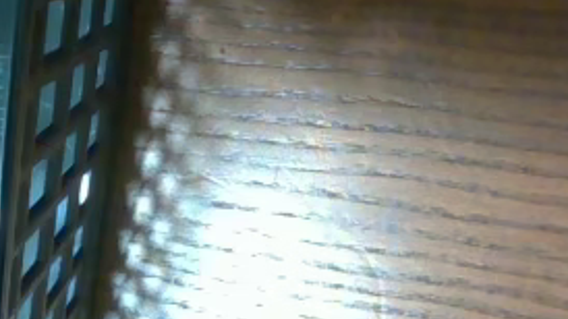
Q: What's the camera depth reading for the spot at (276, 164) in cm? Just the number.
A: 15.3
Q: Tell me the distance from the camera to the spot at (548, 226). Give it in cm. Just the number.
A: 15.2
Q: If I drew a straight line from the spot at (276, 164) to the spot at (548, 226), how long would it be in cm? Just the number.
A: 5.6
Q: How far is the spot at (496, 104) from where the picture was taken in cm? Just the number.
A: 14.6
Q: Give me the depth of the spot at (506, 257). Give it in cm. Just the number.
A: 15.5
Q: Say whether the spot at (396, 255) is located less than 7 cm from the camera that shot this. Answer yes or no.
A: no
Q: Compute the norm of the vector from the spot at (367, 299) to the spot at (506, 257). Give it in cm. Just the number.
A: 3.0
